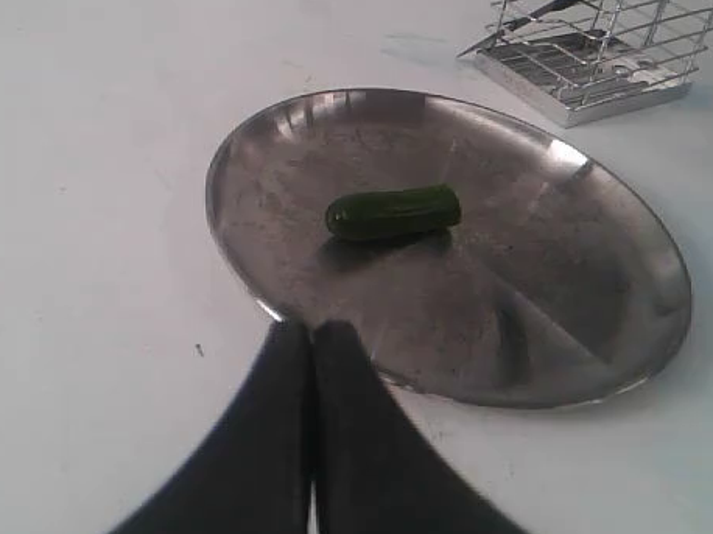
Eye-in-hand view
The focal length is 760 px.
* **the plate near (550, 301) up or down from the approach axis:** down
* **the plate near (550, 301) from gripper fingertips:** 298 mm
